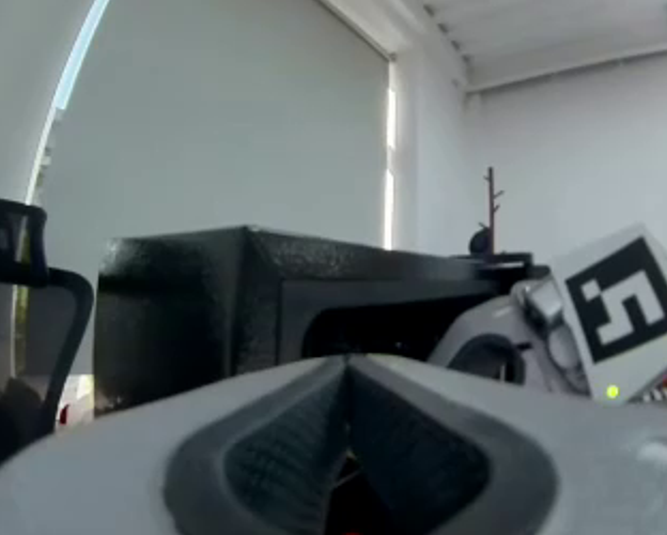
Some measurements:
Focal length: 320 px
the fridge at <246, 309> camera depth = 0.13 meters
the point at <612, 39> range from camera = 1.56 meters
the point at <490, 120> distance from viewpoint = 2.38 meters
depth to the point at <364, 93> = 1.72 meters
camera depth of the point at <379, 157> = 1.86 meters
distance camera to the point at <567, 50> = 1.80 meters
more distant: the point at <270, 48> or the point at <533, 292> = the point at <270, 48>
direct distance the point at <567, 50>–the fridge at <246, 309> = 2.98 meters
